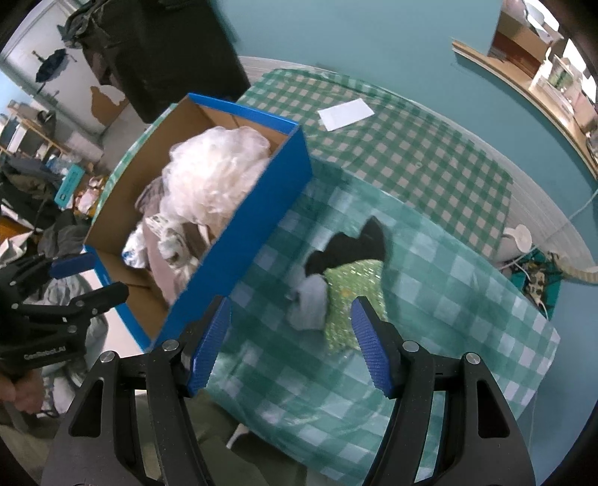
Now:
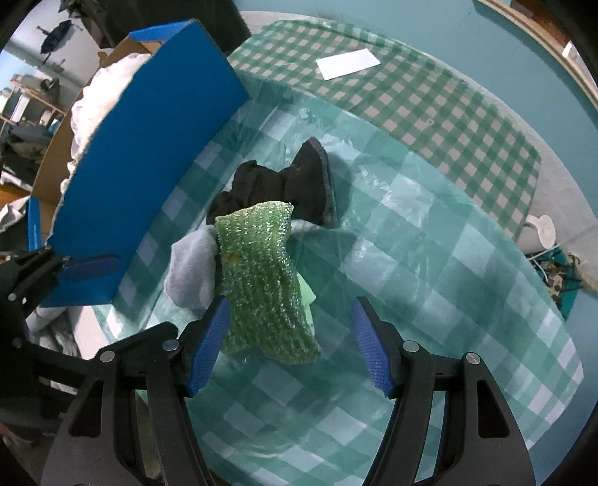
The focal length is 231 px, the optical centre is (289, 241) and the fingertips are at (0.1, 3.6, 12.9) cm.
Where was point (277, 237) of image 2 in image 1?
[376, 280]
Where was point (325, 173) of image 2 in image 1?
[383, 239]
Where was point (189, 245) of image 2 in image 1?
[313, 288]
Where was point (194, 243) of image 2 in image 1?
[317, 286]
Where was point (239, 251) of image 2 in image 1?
[349, 289]
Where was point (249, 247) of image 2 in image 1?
[357, 286]
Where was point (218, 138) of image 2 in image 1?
[295, 208]
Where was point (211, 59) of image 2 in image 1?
[302, 156]
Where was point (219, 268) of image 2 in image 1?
[330, 300]
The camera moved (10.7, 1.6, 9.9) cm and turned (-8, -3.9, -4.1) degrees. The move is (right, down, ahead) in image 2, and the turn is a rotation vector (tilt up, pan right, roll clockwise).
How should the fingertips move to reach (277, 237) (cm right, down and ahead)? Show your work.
Same point in image 1: (376, 280)
Lens distortion: too large to triangulate
Estimated depth ≈ 11.8 cm
Right of the camera = (x − centre x) × depth ÷ focal length = (277 − 289) × 11.8 ÷ 231 = -0.6 cm
Down from the camera = (y − centre y) × depth ÷ focal length = (237 − 241) × 11.8 ÷ 231 = -0.2 cm
Offset = (right, down, depth) − fingertips = (-0.6, -0.2, 11.8) − (0.1, 3.6, 12.9) = (-0.7, -3.8, -1.1) cm
Between the fingers? no
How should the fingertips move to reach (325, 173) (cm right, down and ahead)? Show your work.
Same point in image 1: (383, 239)
Lens distortion: too large to triangulate
Estimated depth ≈ 14.9 cm
Right of the camera ≈ 2.4 cm
Down from the camera ≈ -4.6 cm
Offset = (right, down, depth) − fingertips = (2.4, -4.6, 14.9) − (0.1, 3.6, 12.9) = (2.3, -8.2, 2.0) cm
Between the fingers? no
